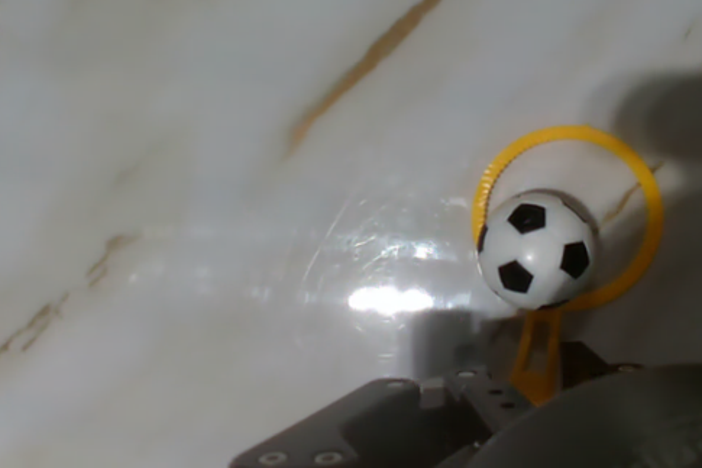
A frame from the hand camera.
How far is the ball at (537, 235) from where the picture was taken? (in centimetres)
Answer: About 18.6 centimetres from the camera.
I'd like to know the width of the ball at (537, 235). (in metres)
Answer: It measures about 0.033 metres.
